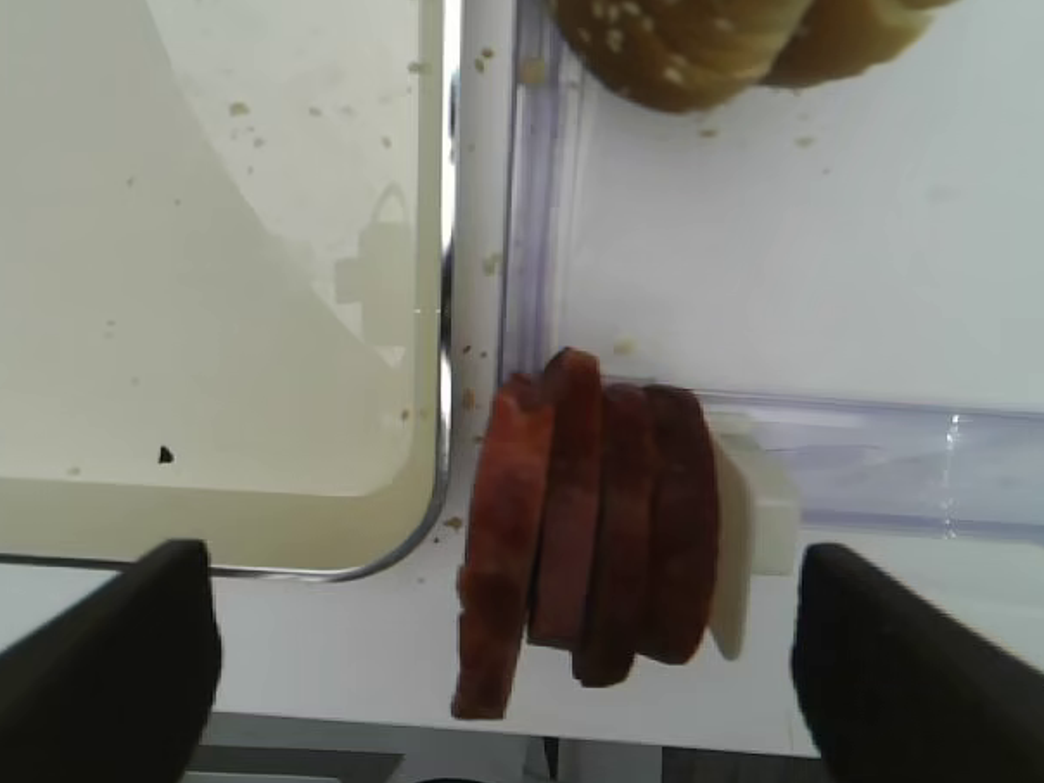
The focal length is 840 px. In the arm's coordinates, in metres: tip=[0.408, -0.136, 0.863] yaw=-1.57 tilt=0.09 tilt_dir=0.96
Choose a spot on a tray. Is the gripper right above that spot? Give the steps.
Tray: at (211, 246)
Where the gripper would land: (513, 541)
Error right in the picture ≈ -0.077 m
Error up in the picture ≈ 0.033 m
Picture right, in the arm's axes = (cos(yaw), sin(yaw)) = (cos(-1.57), sin(-1.57)) = (0.001, -1.000)
Picture up, in the arm's axes = (-sin(yaw), cos(yaw)) = (1.000, 0.001)
Move = error right * picture right + error up * picture up = -0.077 * (0.001, -1.000) + 0.033 * (1.000, 0.001) = (0.033, 0.077) m
New position = tip + move = (0.408, -0.136) + (0.033, 0.077) = (0.441, -0.059) m
Distance to move = sqrt(0.033^2 + 0.077^2) = 0.084 m
Lined up (within 0.02 m)? 0.084 >= 0.02, so no
